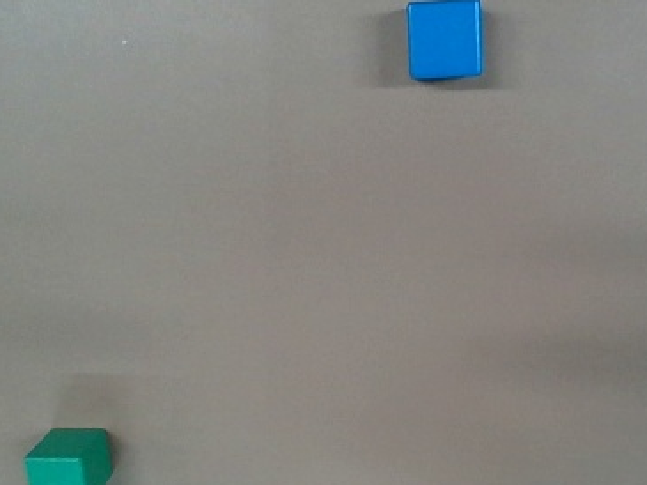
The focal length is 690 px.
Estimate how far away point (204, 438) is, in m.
0.608
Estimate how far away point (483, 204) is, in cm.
54.1
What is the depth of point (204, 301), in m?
0.568
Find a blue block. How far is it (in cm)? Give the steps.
Pixel: (447, 27)
Edge pixels: (443, 0), (448, 78)
Size in the image = √((448 - 443)² + (78 - 0)²) = 78 px
True size ≈ 5.0 cm
Distance = focal length · true size / size in the image = 690 · 5.0 / 78 = 44.2 cm
